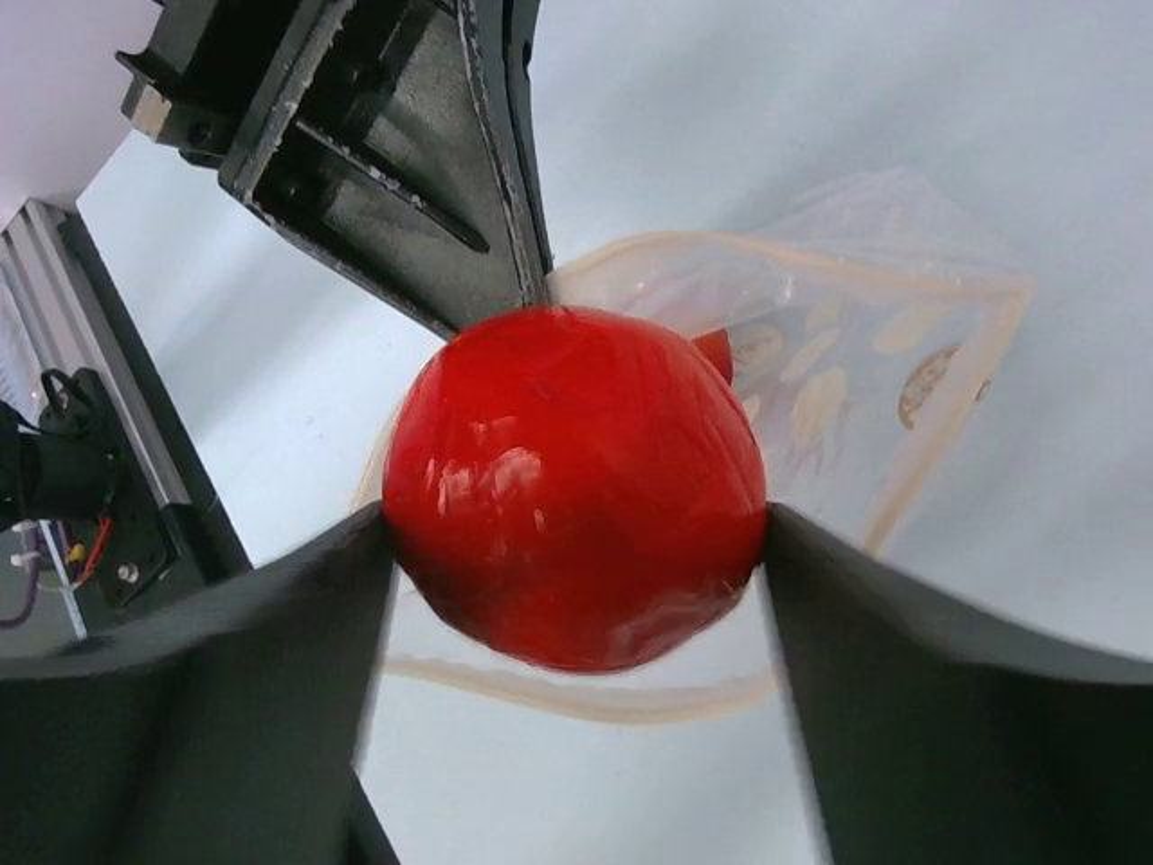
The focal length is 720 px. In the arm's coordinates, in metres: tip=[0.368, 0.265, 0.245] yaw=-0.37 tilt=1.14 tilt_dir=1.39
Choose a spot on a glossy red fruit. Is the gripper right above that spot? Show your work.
Glossy red fruit: pixel (577, 451)
Where the gripper would land: (574, 510)
Offset right in the image ≈ 0.015 m
Offset up in the image ≈ 0.006 m
Image right, in the arm's axes = (cos(yaw), sin(yaw)) = (cos(-0.37), sin(-0.37)) = (0.932, -0.362)
Image up, in the arm's axes = (-sin(yaw), cos(yaw)) = (0.362, 0.932)
Move = offset right × image right + offset up × image up = 0.015 × (0.932, -0.362) + 0.006 × (0.362, 0.932) = (0.016, 0.000) m
New position = tip + move = (0.368, 0.265) + (0.016, 0.000) = (0.384, 0.265) m
Length of the move = √(0.016² + 0.000²) = 0.016 m
Lined up (within 0.02 m)? 0.016 < 0.02, so yes
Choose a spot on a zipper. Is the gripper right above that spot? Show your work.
Zipper: pixel (595, 696)
Where the gripper would land: (574, 510)
Offset right in the image ≈ -0.088 m (as if seen from straight overhead; perspective puts the point's pixel right of the landing spot)
Offset up in the image ≈ -0.076 m
Image right, in the arm's axes = (cos(yaw), sin(yaw)) = (cos(-0.37), sin(-0.37)) = (0.932, -0.362)
Image up, in the arm's axes = (-sin(yaw), cos(yaw)) = (0.362, 0.932)
Move = offset right × image right + offset up × image up = -0.088 × (0.932, -0.362) + (-0.076) × (0.362, 0.932) = (-0.110, -0.039) m
New position = tip + move = (0.368, 0.265) + (-0.110, -0.039) = (0.258, 0.226) m
Length of the move = √((-0.110)² + (-0.039)²) = 0.117 m
Lined up (within 0.02 m)? 0.117 ≥ 0.02, so no
